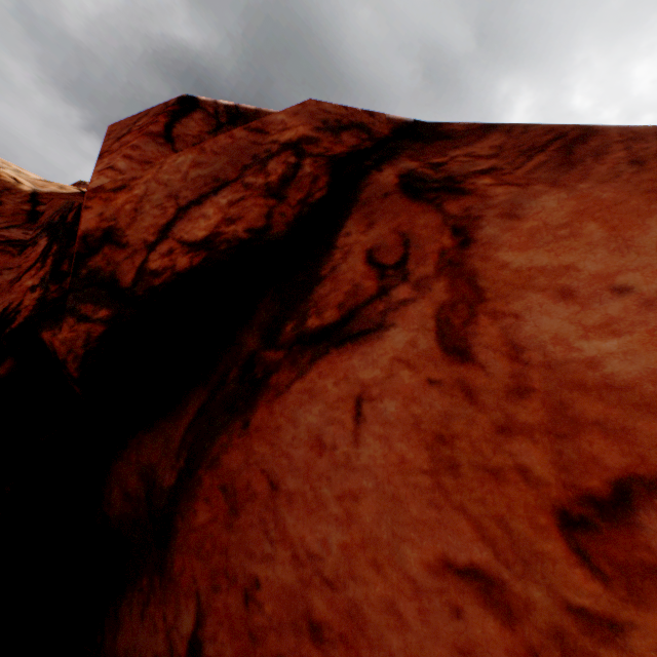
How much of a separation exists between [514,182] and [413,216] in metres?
1.14

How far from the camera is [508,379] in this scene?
9.21ft

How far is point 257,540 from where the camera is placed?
348 cm

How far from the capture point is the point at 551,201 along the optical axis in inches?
133

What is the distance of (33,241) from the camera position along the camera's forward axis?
696 cm

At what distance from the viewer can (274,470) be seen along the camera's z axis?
371cm

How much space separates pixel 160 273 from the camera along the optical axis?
470 cm

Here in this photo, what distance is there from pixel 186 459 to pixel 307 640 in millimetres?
2707

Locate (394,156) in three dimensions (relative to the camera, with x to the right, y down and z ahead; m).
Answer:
(0.91, -2.35, 4.49)

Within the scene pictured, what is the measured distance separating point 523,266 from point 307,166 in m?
2.97

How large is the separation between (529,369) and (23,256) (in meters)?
9.09

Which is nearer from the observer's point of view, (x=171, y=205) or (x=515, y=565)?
(x=515, y=565)

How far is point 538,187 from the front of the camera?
3.53 metres

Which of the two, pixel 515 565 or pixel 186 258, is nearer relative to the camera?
pixel 515 565

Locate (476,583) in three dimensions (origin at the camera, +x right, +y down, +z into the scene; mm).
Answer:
(1080, 1856, 2391)

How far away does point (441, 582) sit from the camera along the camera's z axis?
98.4 inches

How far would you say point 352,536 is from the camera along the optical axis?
2.96 m

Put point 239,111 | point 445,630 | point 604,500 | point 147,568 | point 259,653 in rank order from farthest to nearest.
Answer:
1. point 239,111
2. point 147,568
3. point 259,653
4. point 445,630
5. point 604,500

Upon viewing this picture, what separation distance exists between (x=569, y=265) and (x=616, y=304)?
510 millimetres

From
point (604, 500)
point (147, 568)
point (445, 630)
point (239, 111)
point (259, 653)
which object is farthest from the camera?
point (239, 111)

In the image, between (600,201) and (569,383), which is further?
(600,201)

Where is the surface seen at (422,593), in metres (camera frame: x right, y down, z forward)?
(0.72, 2.05, 2.54)

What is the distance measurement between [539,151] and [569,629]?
4470 millimetres
